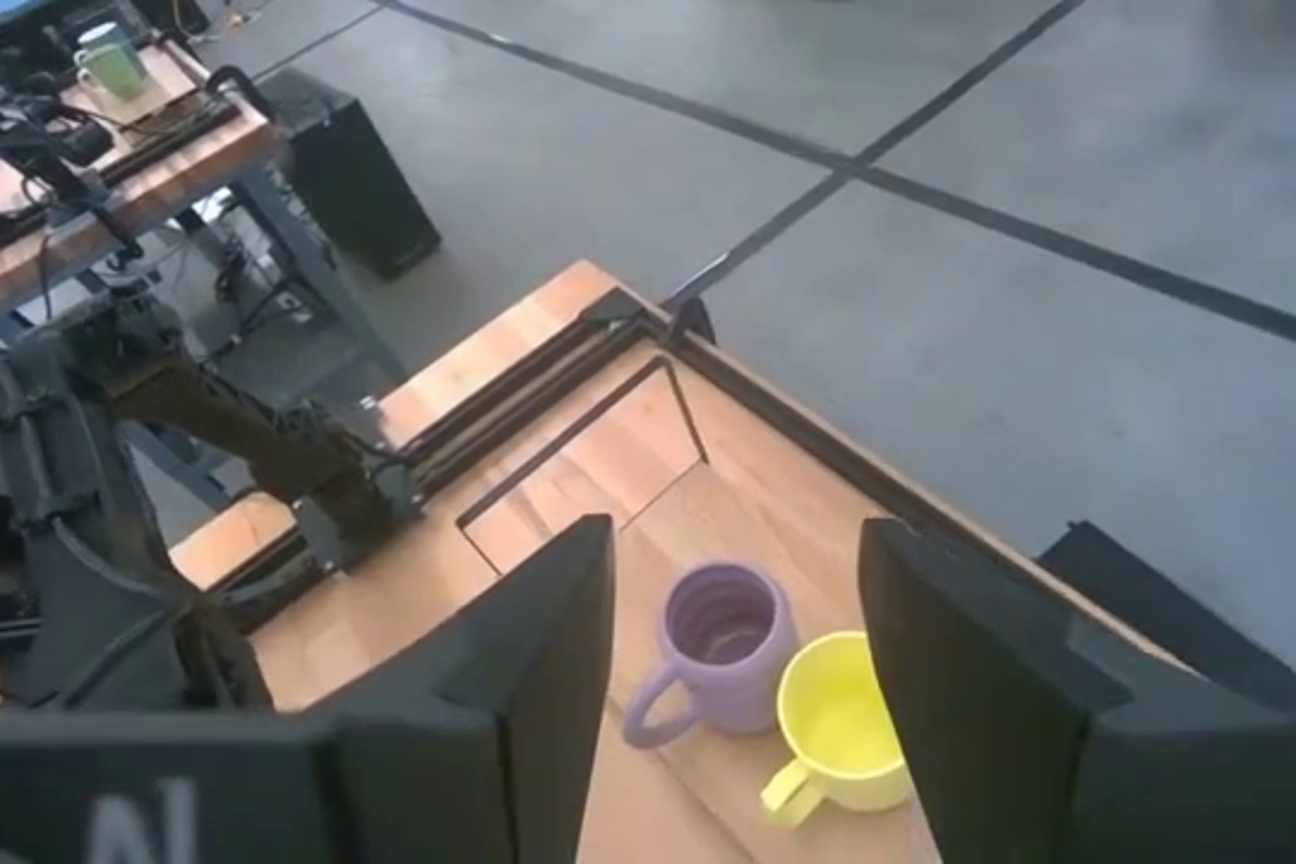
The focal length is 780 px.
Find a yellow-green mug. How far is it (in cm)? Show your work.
Position in the image: (846, 769)
Endpoints: (794, 658), (840, 804)
Apparent size = √((840 − 794)² + (804 − 658)²) = 153 px
Real size ≈ 9.3 cm
Depth = focal length × real size ÷ apparent size = 780 × 9.3 ÷ 153 = 47.4 cm
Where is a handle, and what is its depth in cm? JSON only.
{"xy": [790, 795], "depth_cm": 46.9}
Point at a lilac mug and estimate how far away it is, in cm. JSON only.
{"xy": [728, 622], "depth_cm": 53.7}
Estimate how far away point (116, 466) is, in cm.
40.1
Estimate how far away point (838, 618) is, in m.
0.636
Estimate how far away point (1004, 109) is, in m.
2.617
